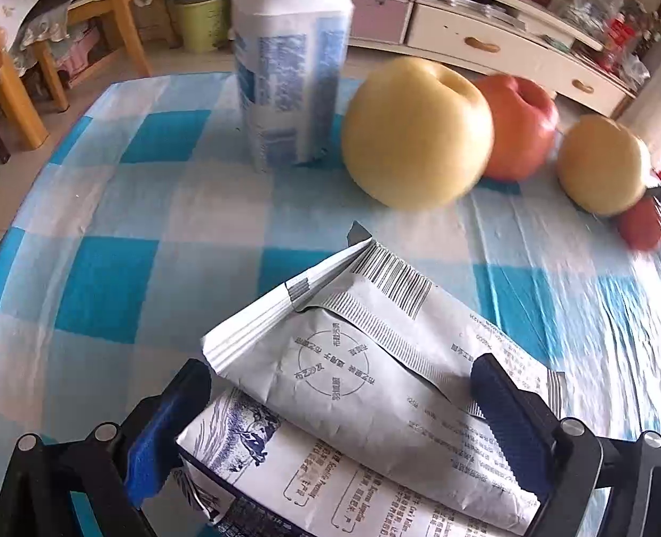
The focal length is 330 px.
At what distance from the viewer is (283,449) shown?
77 millimetres

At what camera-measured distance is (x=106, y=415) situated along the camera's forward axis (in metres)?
0.111

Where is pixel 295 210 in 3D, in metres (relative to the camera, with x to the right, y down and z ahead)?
(-0.019, -0.030, 0.171)

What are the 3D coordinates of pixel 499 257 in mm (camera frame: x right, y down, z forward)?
(97, -7, 171)

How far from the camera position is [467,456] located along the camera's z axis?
0.266ft

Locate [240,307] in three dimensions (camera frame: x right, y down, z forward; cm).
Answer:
(-4.1, 1.8, 14.3)

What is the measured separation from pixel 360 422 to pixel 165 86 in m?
0.281

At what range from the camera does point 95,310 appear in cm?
13.3

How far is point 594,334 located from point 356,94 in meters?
0.198

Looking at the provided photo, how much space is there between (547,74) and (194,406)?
1517 mm

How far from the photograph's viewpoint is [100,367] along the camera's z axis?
0.121 metres

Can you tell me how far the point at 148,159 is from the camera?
0.180 metres

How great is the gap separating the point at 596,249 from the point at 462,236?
12.4 centimetres

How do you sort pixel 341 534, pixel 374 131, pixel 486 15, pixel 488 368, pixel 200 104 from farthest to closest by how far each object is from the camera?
1. pixel 486 15
2. pixel 200 104
3. pixel 374 131
4. pixel 488 368
5. pixel 341 534

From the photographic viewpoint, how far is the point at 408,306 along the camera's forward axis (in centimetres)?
11.3

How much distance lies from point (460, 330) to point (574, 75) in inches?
59.76

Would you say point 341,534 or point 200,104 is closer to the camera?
point 341,534

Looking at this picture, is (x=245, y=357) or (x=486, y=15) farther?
(x=486, y=15)

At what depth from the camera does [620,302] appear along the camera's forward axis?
0.548 feet

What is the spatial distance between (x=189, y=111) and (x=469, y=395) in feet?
0.796

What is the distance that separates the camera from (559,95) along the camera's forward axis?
1.152 meters

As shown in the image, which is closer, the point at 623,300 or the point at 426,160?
the point at 426,160

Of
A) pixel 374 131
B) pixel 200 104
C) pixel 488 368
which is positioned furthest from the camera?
pixel 200 104
